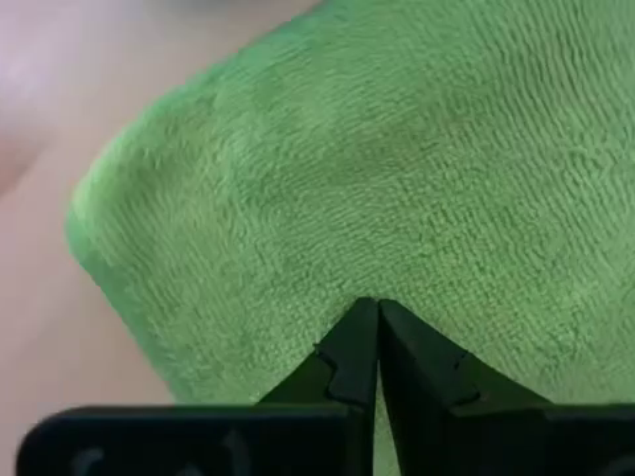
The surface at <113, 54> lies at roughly 110 millimeters from the camera.
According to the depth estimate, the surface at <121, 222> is 104 millimeters from the camera.
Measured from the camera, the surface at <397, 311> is 96 millimeters away.
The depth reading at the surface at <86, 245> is 106 millimeters.
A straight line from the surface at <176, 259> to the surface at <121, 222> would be 16 millimeters long.
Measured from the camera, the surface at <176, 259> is 106 millimeters away.
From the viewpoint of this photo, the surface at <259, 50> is 105 millimeters away.
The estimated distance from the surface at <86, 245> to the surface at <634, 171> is 132 millimeters.
